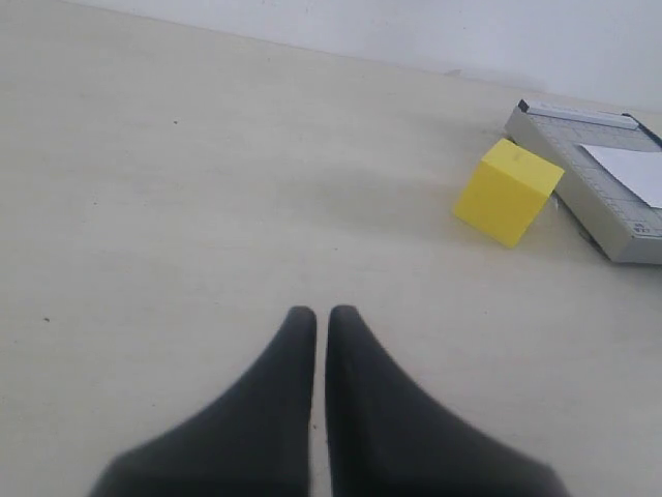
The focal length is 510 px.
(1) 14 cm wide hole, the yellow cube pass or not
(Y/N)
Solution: Y.
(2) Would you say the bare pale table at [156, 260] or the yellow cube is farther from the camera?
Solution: I think the yellow cube.
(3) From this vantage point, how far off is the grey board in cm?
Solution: 45.8 cm from the camera.
